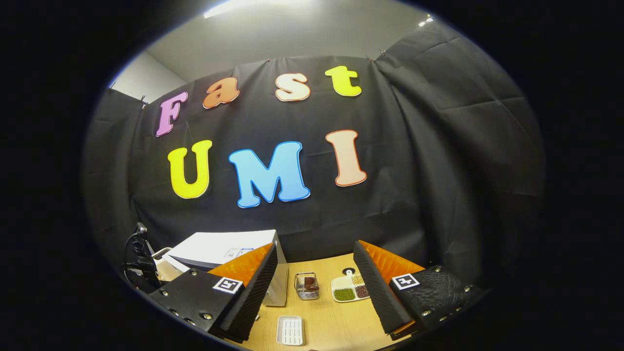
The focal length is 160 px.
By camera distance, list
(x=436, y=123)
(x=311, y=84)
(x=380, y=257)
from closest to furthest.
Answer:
(x=380, y=257) → (x=436, y=123) → (x=311, y=84)

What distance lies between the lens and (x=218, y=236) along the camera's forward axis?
20.24 inches

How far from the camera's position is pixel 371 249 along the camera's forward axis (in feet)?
0.400

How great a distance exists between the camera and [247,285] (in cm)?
6.9

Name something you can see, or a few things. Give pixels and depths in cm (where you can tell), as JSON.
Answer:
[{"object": "wire basket", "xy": [306, 285]}, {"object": "microwave", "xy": [229, 251], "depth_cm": 39.9}]

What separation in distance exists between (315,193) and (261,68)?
2.849ft

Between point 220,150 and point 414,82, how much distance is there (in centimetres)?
107.3

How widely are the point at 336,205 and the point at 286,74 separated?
0.846m

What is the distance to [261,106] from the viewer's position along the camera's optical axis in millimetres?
661

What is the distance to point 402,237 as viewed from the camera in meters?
0.692

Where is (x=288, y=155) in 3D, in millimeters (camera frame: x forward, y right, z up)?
(684, -106, 118)

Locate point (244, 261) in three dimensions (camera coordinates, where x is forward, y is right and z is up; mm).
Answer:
(102, -55, -77)

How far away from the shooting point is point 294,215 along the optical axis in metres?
0.680

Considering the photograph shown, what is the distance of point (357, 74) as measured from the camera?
0.732 metres

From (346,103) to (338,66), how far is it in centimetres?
34.0

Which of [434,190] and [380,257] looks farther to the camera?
[434,190]

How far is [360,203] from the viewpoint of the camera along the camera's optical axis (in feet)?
2.343

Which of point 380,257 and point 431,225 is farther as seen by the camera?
point 431,225
